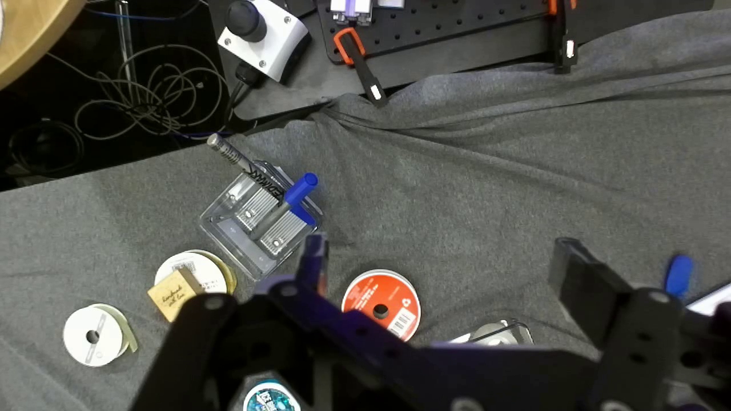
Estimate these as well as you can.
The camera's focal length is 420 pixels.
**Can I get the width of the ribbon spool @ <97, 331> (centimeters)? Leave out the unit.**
9.7

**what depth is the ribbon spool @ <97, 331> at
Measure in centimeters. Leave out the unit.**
59.6

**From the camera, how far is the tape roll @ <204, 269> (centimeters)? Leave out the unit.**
57.0

